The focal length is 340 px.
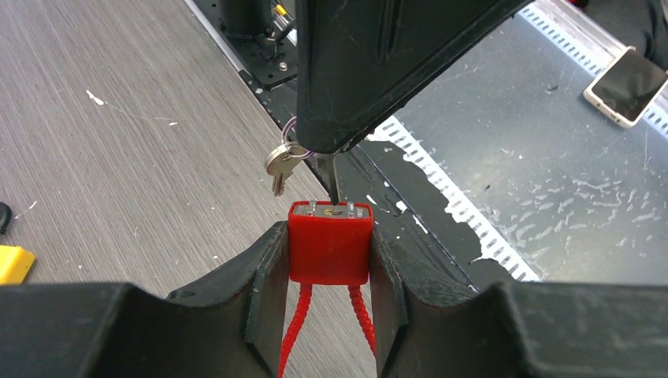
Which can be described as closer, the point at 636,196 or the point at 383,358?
the point at 383,358

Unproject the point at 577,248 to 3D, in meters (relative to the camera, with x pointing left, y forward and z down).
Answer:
(-0.273, 0.378, 0.066)

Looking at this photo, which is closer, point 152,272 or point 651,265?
point 152,272

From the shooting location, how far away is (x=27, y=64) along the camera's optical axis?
1.226 feet

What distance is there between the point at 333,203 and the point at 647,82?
24.84 inches

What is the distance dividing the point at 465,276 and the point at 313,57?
0.312 meters

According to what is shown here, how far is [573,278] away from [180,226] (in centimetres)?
40.8

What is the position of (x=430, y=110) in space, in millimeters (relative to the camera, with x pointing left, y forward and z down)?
(-123, 433, -101)

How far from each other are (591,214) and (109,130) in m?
0.552

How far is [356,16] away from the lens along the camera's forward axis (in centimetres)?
8.6

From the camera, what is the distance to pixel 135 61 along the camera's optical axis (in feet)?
1.308

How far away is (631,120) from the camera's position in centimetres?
47.2

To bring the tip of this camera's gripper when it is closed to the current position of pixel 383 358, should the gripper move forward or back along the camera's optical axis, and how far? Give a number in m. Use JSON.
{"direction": "back", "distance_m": 0.053}

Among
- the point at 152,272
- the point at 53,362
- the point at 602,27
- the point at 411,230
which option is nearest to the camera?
the point at 53,362

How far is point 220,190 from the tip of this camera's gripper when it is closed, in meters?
0.226

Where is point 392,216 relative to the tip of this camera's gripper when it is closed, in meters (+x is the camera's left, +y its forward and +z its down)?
(-0.066, 0.213, 0.010)

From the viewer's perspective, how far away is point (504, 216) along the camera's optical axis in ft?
1.250

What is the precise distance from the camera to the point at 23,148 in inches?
13.02

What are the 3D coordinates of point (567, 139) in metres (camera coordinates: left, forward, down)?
(-0.312, 0.450, -0.067)

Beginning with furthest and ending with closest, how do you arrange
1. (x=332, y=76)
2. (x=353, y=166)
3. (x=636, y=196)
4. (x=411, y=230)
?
(x=636, y=196) → (x=353, y=166) → (x=411, y=230) → (x=332, y=76)

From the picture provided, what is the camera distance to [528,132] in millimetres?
444

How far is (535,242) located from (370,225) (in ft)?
1.057

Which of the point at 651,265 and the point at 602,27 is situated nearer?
the point at 651,265

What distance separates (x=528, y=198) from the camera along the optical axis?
15.64 inches

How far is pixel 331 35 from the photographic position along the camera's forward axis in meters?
0.090

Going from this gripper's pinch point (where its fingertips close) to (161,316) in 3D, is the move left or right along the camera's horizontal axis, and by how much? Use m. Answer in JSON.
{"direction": "left", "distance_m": 0.019}

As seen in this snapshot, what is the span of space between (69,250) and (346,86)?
32.2cm
